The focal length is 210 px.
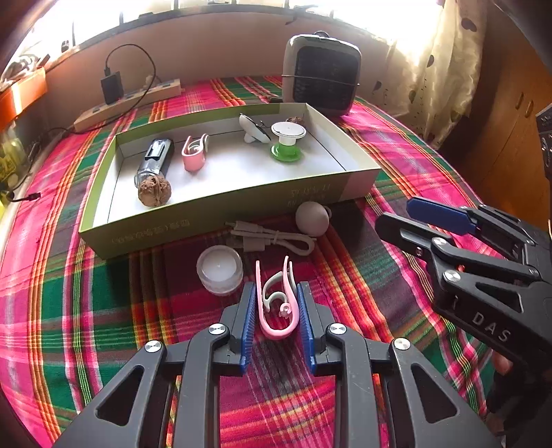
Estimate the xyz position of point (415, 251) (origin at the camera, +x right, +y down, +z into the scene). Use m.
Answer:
(0.077, 0.009, 0.099)

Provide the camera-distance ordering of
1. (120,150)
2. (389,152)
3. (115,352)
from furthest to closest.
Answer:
(389,152) > (120,150) > (115,352)

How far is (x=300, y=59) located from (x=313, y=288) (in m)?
0.295

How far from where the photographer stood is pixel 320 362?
0.064 meters

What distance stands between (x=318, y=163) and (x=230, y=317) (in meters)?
0.180

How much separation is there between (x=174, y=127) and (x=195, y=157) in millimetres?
67

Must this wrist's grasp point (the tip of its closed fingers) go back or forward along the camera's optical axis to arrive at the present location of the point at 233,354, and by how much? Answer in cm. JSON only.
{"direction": "back", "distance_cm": 6.3}

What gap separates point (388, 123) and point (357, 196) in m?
0.291

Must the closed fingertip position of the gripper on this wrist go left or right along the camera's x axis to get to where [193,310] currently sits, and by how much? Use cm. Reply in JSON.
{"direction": "left", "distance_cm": 5.0}

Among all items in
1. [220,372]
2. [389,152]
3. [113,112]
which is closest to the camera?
[220,372]

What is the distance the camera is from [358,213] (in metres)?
0.179

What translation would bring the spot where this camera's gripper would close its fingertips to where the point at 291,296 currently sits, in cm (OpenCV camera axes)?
(0.9, -0.1, -2.0)

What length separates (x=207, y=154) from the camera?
205 millimetres

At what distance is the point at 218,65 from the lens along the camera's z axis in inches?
15.64

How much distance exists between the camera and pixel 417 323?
12.2cm

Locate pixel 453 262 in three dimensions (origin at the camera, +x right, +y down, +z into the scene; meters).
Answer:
(0.083, 0.013, 0.073)

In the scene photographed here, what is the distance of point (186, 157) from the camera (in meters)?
0.175

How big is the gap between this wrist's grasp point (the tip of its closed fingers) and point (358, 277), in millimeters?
60

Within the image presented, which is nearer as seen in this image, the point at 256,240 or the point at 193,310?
the point at 193,310

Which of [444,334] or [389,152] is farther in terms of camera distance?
[389,152]

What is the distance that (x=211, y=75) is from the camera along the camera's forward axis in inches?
16.29

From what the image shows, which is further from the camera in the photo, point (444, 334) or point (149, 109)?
point (149, 109)

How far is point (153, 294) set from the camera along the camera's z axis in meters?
0.119

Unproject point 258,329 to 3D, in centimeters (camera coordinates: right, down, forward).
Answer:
(-1.0, 5.6, 11.6)

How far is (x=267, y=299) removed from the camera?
11.4cm

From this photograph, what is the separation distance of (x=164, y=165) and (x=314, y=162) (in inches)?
5.98

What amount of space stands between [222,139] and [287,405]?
0.834 feet
